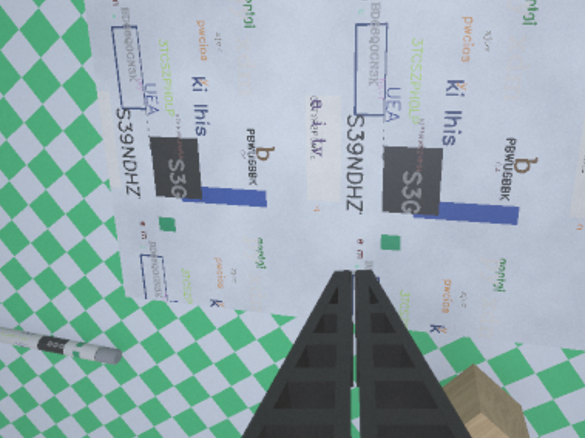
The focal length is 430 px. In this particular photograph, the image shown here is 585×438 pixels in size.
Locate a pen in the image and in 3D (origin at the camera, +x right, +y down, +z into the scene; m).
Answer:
[39,341], at (-0.163, 0.078, 0.310)

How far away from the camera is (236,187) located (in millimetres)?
238

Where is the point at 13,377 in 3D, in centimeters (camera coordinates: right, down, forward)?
(-19.6, 11.0, 34.2)

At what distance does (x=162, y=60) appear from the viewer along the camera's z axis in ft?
0.74

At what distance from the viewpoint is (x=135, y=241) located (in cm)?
27.0

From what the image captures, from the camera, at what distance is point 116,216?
26.8 centimetres

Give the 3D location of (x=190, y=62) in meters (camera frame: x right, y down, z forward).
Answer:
(-0.051, -0.081, 0.222)

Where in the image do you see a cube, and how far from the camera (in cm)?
(493, 421), 20.1 cm

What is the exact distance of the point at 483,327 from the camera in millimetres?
223

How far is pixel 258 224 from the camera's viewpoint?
24.2 cm

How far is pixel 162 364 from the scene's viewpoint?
0.30m

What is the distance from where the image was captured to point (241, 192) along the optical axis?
23.8 centimetres
